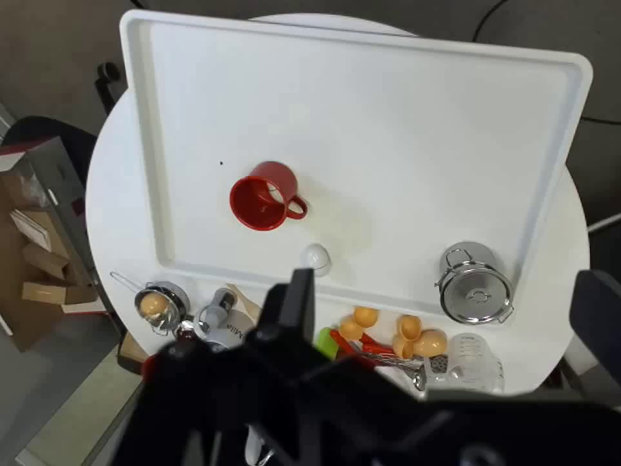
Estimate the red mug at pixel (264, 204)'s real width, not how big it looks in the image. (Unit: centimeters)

10.7 centimeters.

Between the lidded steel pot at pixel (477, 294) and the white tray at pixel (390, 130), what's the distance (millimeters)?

271 millimeters.

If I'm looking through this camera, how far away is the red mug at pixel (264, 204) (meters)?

0.767 meters.

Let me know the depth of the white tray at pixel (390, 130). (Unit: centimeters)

69.3 centimeters.

